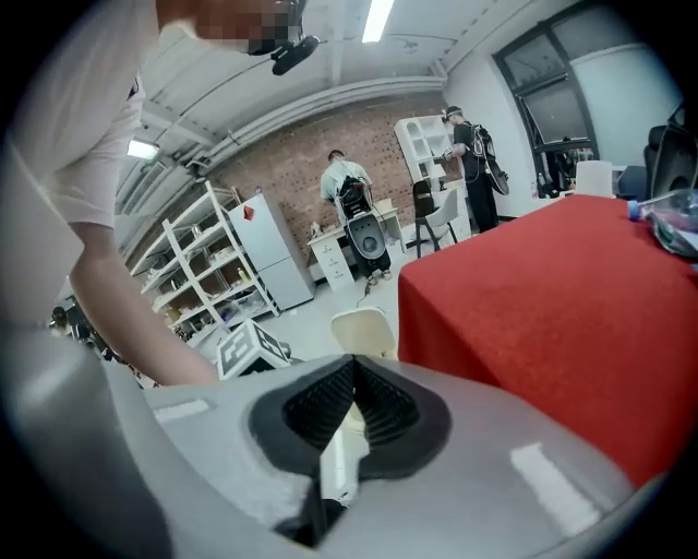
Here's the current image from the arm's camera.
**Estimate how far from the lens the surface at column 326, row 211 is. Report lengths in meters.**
I'd estimate 2.404 m.

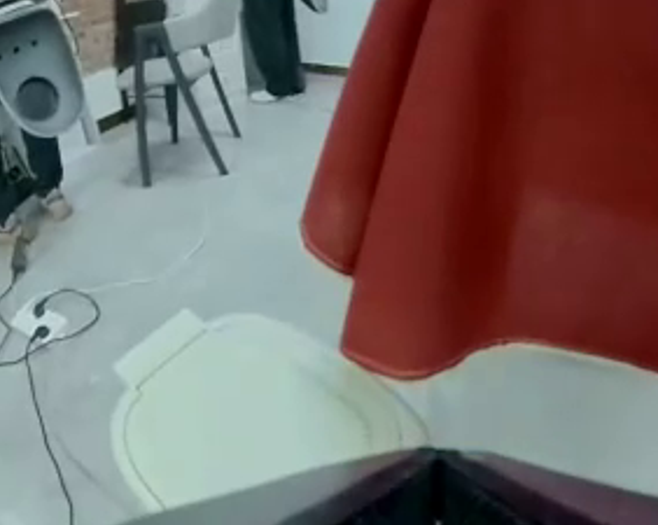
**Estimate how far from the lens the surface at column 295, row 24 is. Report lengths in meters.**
I'd estimate 2.053 m.

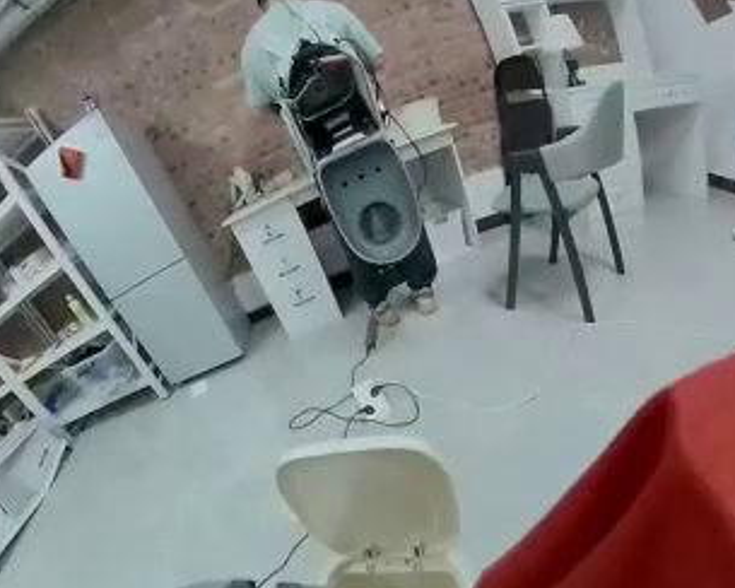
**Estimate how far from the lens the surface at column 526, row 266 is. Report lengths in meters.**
I'd estimate 1.951 m.

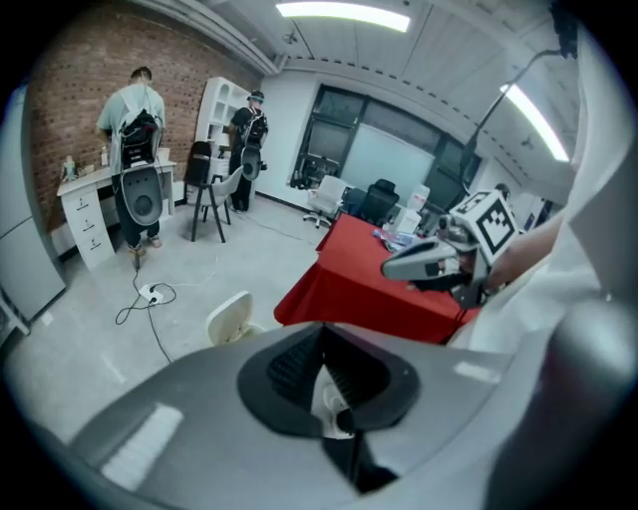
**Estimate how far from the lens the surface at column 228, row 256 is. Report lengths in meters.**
I'd estimate 1.343 m.

